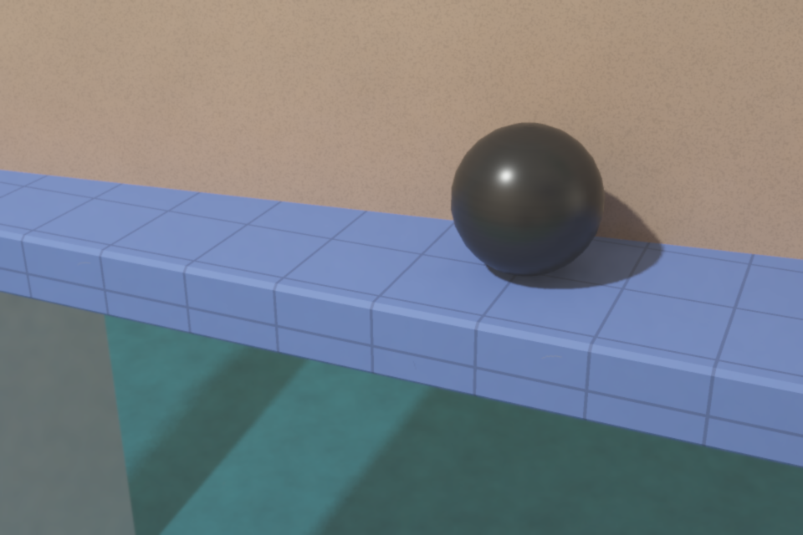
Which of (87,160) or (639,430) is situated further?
(87,160)

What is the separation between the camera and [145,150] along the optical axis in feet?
1.597

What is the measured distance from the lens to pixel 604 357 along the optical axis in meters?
0.353

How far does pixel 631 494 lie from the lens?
4.822 feet

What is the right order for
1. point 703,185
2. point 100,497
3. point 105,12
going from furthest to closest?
1. point 100,497
2. point 105,12
3. point 703,185

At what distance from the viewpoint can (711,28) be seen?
1.279 feet

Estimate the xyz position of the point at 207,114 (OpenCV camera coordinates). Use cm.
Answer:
(-8.5, -6.7, 46.9)

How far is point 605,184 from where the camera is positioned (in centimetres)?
42.6

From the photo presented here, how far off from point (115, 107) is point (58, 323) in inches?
28.00

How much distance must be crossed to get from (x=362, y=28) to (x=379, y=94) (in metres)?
0.027

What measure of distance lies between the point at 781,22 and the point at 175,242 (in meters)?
0.246

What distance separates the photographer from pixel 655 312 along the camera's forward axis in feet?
1.232

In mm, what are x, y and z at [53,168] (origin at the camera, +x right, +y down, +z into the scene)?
(-165, -47, 507)

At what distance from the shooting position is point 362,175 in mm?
458

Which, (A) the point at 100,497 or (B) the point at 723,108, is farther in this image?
(A) the point at 100,497

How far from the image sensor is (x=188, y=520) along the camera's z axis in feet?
4.682

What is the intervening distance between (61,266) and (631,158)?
9.24 inches

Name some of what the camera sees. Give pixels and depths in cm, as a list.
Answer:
- ball (527, 199): 36.8 cm
